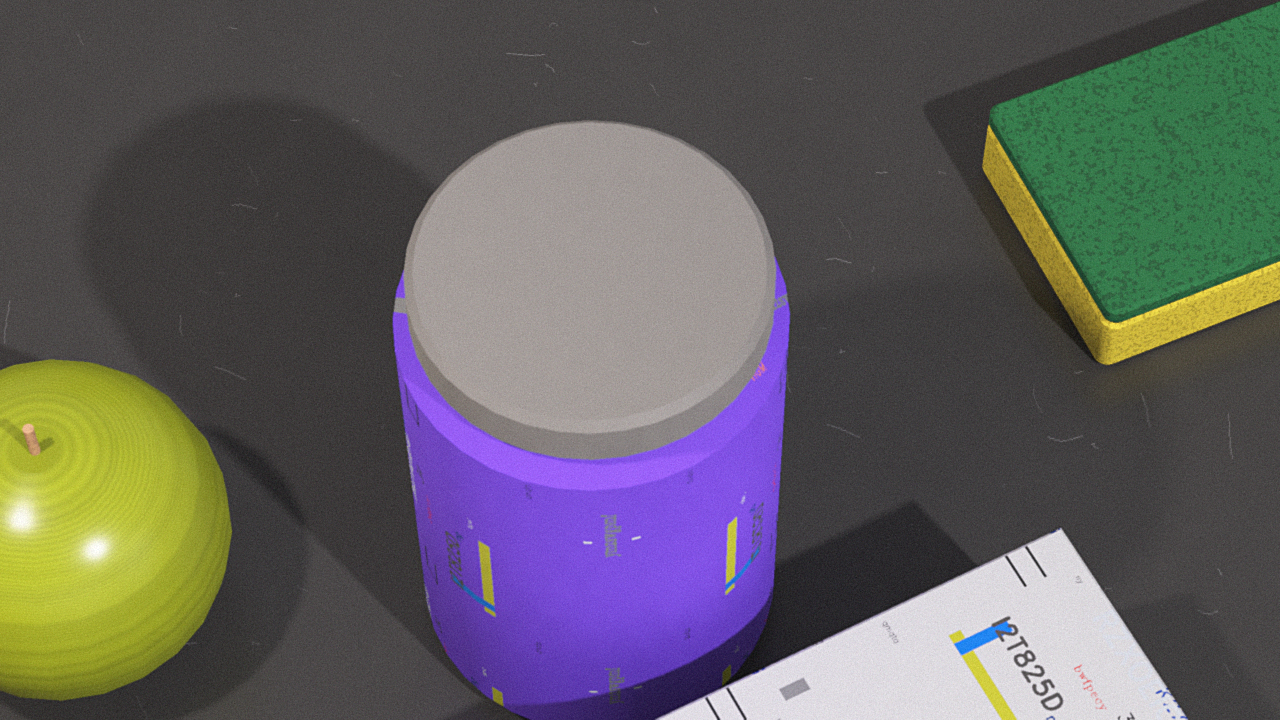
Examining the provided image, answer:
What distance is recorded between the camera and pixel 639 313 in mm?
722

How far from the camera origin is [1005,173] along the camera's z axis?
0.899 m

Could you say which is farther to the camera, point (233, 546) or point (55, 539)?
point (233, 546)

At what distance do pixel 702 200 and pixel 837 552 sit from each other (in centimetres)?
15.0

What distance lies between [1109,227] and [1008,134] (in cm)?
3.8

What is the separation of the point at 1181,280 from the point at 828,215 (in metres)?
0.099

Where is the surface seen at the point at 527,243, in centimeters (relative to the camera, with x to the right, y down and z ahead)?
(-2.4, -2.5, 73.2)

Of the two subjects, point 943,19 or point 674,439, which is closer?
point 674,439

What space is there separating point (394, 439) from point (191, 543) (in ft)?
0.297

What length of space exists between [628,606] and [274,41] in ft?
0.799

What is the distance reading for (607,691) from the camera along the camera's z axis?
0.806 m

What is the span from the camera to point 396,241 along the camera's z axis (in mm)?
906

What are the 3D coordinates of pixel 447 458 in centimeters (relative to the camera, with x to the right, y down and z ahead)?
(-4.2, 2.1, 73.8)

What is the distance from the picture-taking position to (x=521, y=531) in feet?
2.442

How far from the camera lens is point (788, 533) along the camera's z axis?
86.0 cm

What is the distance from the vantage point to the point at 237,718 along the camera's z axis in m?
0.834

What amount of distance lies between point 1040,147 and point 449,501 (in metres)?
0.215

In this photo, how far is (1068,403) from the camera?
0.879m

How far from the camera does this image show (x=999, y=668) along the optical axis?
78.1 cm

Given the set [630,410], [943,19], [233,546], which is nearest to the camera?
[630,410]

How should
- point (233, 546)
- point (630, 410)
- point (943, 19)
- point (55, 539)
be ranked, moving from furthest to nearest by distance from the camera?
1. point (943, 19)
2. point (233, 546)
3. point (55, 539)
4. point (630, 410)

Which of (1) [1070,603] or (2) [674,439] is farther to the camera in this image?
(1) [1070,603]

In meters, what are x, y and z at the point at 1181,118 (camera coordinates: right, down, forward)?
(0.141, -0.063, 0.892)
